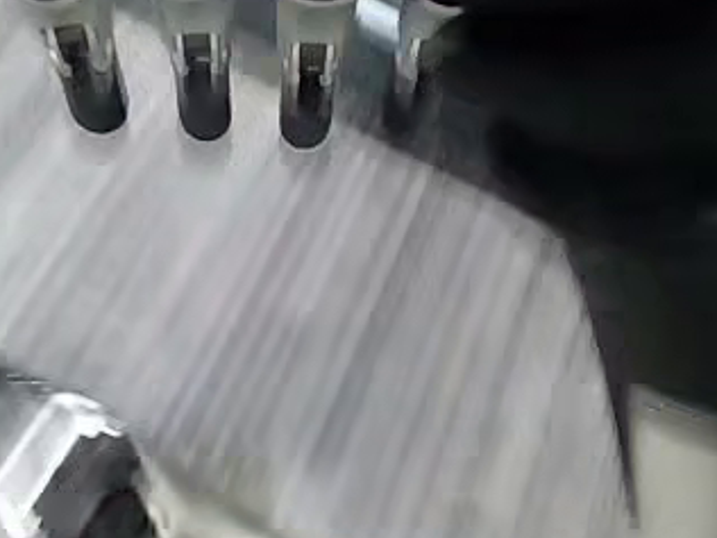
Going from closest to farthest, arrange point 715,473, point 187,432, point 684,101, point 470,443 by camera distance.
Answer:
1. point 684,101
2. point 715,473
3. point 187,432
4. point 470,443

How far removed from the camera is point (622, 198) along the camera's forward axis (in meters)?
0.071

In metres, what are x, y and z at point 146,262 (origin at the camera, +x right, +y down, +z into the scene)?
(-0.181, -0.006, 0.590)

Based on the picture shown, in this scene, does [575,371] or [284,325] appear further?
[575,371]

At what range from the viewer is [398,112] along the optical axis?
0.699 metres

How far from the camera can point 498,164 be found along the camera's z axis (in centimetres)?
8.0

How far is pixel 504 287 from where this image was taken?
0.680 meters

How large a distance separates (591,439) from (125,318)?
0.425 metres

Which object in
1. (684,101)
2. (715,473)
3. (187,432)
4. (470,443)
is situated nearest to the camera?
(684,101)

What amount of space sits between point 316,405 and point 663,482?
499 millimetres

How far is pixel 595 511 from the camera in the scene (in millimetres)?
644

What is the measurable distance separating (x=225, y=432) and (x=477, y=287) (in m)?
0.266

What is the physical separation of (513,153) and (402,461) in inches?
22.00

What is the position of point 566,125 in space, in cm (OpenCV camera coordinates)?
(2.0, -1.4, 6.8)

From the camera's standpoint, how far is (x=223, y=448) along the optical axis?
0.567 meters

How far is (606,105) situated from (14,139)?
2.024 feet

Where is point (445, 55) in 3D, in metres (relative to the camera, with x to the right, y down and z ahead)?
(0.009, -0.021, 0.071)

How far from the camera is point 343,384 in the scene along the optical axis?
1.999 ft

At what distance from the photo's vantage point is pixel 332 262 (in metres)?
0.637

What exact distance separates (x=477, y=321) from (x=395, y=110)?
22.1cm

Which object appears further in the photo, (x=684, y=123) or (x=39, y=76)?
(x=39, y=76)

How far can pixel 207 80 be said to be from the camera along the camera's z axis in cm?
17.9

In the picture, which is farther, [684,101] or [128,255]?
[128,255]
